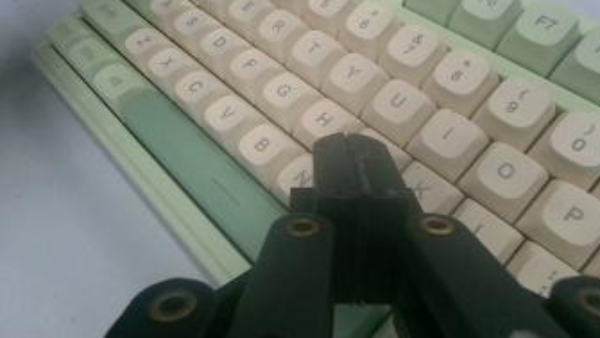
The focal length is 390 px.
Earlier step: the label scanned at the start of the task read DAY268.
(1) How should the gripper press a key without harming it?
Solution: Press straight down, gently, with closed jaws.
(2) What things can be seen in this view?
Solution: A green and cream keyboard on a pale surface, with the dark gripper in front of it.
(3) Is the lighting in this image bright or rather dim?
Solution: Rather dim
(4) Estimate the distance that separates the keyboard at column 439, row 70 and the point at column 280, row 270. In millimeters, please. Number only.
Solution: 86
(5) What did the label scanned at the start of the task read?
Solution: DAY268
